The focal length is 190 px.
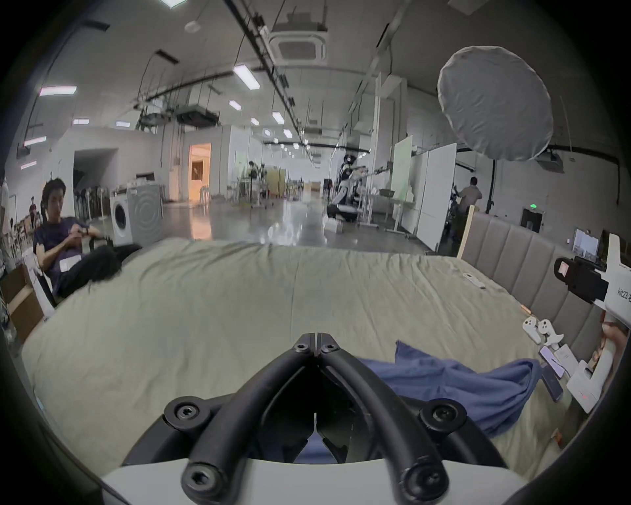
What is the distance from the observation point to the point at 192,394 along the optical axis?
22.5 cm

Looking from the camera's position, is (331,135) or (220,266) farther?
(331,135)

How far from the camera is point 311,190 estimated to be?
7.062m

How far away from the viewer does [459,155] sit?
645.9 cm

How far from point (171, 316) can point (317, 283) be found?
488mm

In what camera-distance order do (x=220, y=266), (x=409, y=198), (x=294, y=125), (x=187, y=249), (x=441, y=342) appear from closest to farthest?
1. (x=441, y=342)
2. (x=220, y=266)
3. (x=187, y=249)
4. (x=409, y=198)
5. (x=294, y=125)

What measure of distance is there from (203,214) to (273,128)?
16.083 feet

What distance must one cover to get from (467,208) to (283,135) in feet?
23.123

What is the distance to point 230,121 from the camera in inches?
226.44

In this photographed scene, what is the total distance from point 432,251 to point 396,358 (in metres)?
2.805

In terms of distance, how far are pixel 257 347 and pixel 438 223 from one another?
3.081 m

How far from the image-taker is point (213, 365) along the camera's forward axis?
0.981 feet

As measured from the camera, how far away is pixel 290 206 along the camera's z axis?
18.375 ft

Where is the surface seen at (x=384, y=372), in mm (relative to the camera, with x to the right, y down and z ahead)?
(144, 250, 324)

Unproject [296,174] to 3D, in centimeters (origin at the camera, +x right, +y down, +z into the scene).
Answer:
(-74.8, -317.2, 705.3)

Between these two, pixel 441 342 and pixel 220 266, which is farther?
pixel 220 266

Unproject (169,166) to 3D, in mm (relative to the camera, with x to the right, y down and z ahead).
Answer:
(-5385, -3193, 5050)

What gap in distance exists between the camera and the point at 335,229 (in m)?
3.223

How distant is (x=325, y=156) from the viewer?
22.699 ft

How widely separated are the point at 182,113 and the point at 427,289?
301.89 inches

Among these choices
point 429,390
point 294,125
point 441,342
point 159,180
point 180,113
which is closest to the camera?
point 429,390

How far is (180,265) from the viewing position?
26.21 inches
